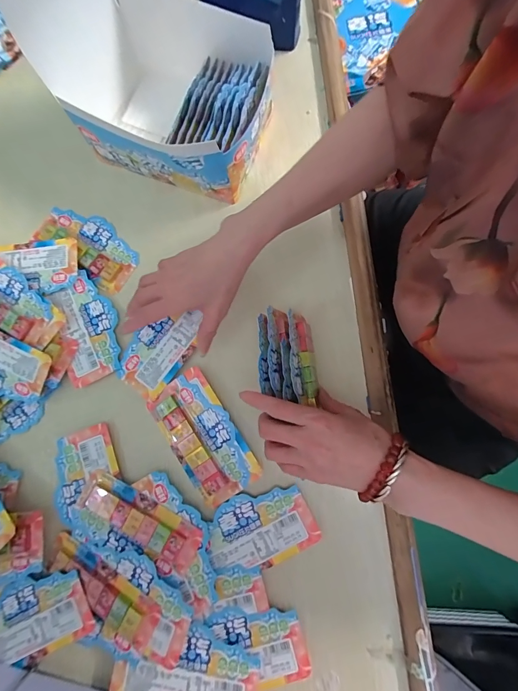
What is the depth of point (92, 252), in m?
0.44
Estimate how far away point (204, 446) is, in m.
0.38
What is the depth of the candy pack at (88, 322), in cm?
42.1
